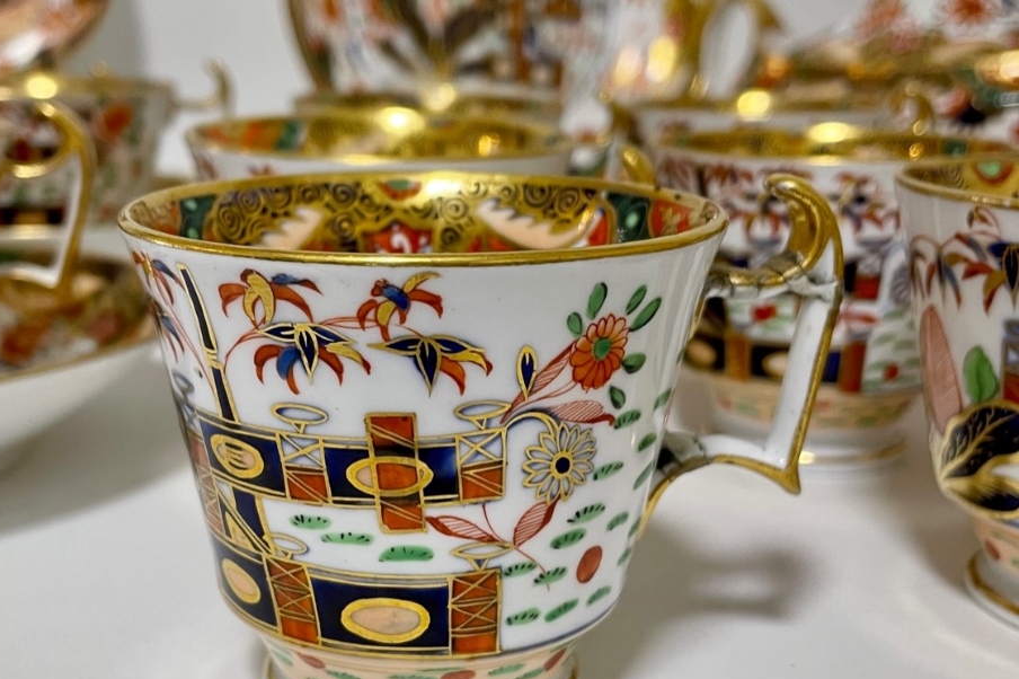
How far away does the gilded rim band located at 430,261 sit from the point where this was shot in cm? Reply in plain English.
20.5 cm.
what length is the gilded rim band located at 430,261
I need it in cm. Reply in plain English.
Probably 7.8 cm.
